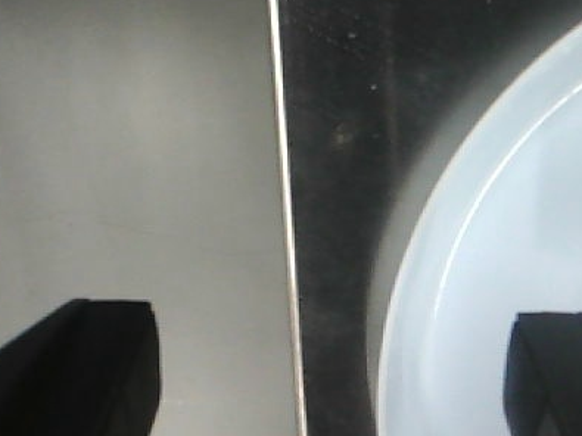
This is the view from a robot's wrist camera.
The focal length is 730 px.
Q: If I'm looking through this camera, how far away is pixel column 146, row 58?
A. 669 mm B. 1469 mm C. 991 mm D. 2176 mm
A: C. 991 mm
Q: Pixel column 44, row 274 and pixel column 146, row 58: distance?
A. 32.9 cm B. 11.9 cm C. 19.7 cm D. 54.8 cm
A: A. 32.9 cm
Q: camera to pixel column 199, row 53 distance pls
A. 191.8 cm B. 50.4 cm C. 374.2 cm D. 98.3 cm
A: D. 98.3 cm
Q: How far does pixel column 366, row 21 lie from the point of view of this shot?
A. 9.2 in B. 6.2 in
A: B. 6.2 in
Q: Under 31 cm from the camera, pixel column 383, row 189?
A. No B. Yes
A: B. Yes
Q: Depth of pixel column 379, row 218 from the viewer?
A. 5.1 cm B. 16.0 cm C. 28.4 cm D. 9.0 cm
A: B. 16.0 cm
